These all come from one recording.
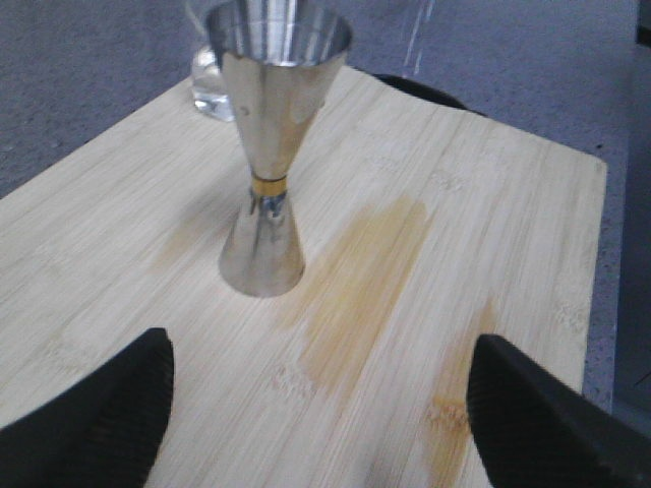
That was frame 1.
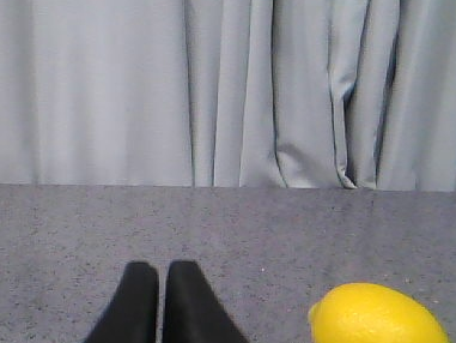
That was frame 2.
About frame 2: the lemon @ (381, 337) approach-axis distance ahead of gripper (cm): 20.0
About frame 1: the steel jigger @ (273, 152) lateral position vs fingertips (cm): left by 1.8
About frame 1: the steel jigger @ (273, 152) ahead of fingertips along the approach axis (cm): 8.1
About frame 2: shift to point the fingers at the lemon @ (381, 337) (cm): right by 13.7; down by 17.2
